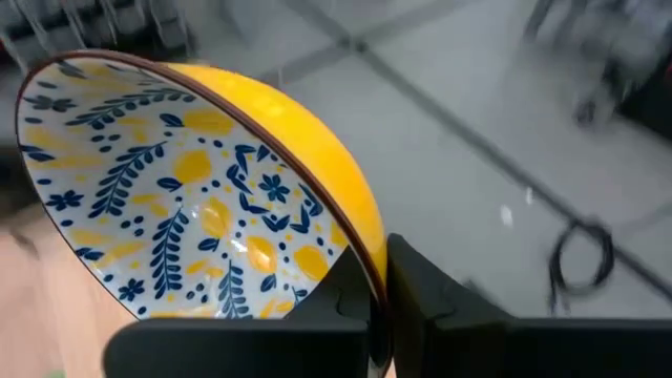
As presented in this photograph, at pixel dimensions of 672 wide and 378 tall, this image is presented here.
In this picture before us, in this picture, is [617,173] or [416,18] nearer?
[617,173]

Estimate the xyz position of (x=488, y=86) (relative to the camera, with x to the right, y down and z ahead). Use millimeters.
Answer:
(981, -655, 2120)

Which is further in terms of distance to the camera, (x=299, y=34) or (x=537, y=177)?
(x=299, y=34)

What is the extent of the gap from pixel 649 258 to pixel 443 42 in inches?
69.08

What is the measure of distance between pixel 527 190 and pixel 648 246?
529 millimetres

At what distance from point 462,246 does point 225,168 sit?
147.5 centimetres

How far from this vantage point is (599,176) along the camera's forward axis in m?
1.71

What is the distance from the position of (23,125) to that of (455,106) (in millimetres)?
2117

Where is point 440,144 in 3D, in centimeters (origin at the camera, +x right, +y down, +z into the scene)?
(58.3, -25.1, 183.4)

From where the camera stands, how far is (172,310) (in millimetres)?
156

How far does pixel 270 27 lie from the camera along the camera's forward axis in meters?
2.45

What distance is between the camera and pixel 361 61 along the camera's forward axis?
2.25m

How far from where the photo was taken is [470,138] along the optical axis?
1863 millimetres

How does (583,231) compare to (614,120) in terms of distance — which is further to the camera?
(614,120)

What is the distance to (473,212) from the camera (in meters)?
1.58

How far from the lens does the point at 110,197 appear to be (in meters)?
0.15

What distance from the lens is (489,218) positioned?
61.37 inches

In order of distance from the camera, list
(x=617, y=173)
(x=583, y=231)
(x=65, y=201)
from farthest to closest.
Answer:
(x=617, y=173), (x=583, y=231), (x=65, y=201)

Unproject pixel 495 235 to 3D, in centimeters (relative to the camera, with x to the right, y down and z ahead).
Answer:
(72.5, 20.1, 150.7)

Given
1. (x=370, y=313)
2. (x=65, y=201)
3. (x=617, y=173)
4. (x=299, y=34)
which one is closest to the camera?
(x=370, y=313)

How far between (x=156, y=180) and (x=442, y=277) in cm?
13.7

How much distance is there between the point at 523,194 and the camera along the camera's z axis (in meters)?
1.64

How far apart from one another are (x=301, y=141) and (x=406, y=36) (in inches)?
104.42
